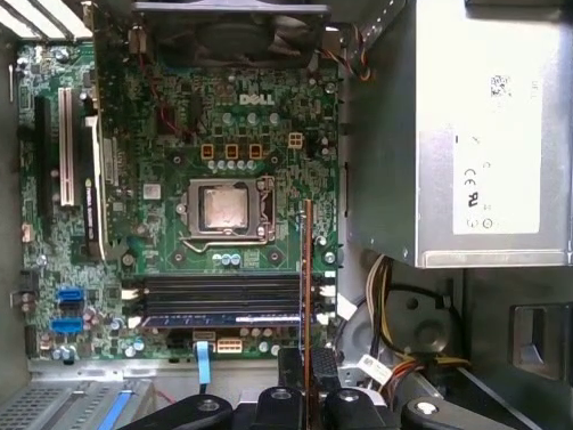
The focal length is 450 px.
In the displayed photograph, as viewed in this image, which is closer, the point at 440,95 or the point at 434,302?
the point at 440,95

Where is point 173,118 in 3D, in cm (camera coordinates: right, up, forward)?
(-8.7, 7.4, 34.4)

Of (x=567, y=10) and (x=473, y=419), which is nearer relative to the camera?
(x=473, y=419)

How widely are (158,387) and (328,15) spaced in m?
0.31

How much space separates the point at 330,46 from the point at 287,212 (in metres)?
0.13

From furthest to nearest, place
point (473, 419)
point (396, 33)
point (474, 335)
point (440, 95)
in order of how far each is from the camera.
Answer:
point (474, 335), point (396, 33), point (440, 95), point (473, 419)

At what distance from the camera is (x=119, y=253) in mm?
310

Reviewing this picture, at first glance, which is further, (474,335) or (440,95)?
(474,335)

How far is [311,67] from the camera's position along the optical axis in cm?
34.1

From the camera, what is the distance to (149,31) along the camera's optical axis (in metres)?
0.23

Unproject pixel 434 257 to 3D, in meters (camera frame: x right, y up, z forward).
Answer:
(0.070, -0.020, 0.217)

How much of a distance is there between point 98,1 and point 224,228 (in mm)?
173

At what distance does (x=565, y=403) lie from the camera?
0.23 metres

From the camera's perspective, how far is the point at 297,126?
353mm

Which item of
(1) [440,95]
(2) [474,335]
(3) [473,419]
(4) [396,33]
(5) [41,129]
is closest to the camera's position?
(3) [473,419]

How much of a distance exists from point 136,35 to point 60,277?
0.623 ft

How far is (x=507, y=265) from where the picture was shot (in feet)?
0.72

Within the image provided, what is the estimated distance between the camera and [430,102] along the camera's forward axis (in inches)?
8.43

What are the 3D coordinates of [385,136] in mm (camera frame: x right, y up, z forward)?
(57, 45, 262)

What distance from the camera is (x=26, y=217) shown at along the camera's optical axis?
33.7 centimetres

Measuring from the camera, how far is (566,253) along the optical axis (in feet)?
0.73

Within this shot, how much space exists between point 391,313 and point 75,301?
252mm

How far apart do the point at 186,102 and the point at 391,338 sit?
25.2 centimetres
